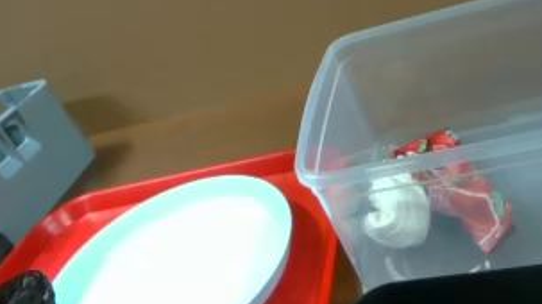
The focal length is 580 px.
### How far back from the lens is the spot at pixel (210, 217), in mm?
472 millimeters.

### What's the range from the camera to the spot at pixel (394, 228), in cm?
30 centimeters.

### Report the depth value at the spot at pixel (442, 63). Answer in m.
0.41 meters.

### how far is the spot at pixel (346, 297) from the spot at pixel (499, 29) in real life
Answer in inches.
8 inches.

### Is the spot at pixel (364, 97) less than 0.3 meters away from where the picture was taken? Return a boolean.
False

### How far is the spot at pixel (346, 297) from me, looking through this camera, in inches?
14 inches.

